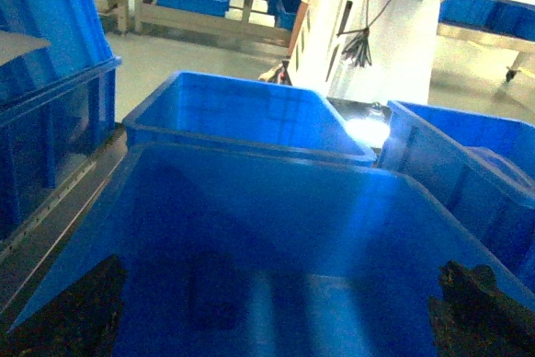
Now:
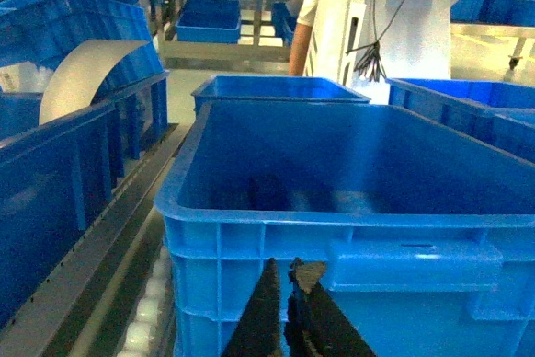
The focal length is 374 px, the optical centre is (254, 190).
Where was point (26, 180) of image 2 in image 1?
out of view
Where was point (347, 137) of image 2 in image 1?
[335, 210]
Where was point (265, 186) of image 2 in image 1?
[207, 283]
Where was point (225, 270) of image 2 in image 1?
out of view
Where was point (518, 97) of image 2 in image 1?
out of view
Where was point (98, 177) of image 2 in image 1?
out of view
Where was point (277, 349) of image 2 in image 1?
on the gripper
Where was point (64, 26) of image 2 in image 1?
out of view
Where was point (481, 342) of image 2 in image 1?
out of view
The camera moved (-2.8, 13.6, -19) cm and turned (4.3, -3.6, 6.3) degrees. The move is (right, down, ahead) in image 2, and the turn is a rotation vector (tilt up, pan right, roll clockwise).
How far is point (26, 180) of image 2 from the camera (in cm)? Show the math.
In image 1: out of view, so can't triangulate
Depth by eye ~ 36.6 cm
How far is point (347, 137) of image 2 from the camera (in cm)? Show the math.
In image 1: (335, 210)
Lens distortion: small
Corrected for the turn = (335, 210) rotated by (-4.3, 3.6, -6.3) degrees = (364, 228)
Shift in y = 228 - 137 = 91 px
Pixels from centre = 228 - 190 = 38 px
Depth = (focal length * move down - pixels from centre * move ahead) / shift = (374 * 13.6 - 38 * (-19)) / 91 = (5086.4 - (-722)) / 91 = 5808.4 / 91 = 63.8 cm
